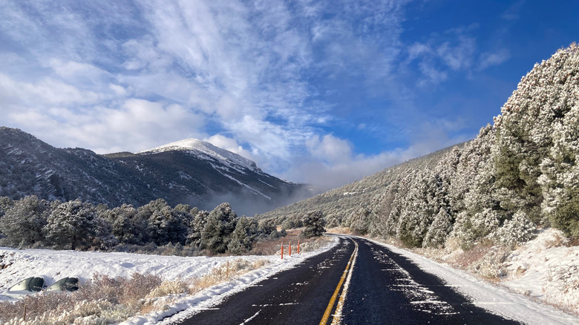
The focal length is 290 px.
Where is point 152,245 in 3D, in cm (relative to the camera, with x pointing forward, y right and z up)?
(4206, -1976, -1205)

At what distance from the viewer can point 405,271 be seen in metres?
13.8

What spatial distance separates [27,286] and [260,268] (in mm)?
16137

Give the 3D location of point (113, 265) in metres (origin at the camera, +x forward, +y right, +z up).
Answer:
(21.53, -13.02, -7.59)

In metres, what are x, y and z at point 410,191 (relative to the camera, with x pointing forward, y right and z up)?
(34.84, 14.51, -3.42)

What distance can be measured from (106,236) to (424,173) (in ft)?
133

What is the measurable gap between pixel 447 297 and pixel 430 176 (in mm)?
23575

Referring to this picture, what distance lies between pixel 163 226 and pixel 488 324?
51808mm

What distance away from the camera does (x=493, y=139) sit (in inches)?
847

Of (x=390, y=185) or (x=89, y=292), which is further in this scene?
(x=390, y=185)

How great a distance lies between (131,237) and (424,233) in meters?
40.3

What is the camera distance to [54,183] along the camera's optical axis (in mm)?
77125

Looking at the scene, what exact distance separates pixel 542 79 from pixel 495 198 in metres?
6.87

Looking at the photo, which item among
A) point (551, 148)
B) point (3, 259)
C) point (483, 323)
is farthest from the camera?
point (3, 259)

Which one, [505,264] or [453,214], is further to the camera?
[453,214]

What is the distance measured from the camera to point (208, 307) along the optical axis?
804 centimetres

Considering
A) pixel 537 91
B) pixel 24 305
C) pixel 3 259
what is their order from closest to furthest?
pixel 24 305, pixel 537 91, pixel 3 259

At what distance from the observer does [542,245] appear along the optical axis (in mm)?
12695

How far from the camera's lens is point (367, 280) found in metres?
11.8

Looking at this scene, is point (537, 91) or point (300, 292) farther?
point (537, 91)

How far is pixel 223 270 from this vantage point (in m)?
15.9

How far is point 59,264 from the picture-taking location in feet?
71.9

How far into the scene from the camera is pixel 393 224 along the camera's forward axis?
42.5 m
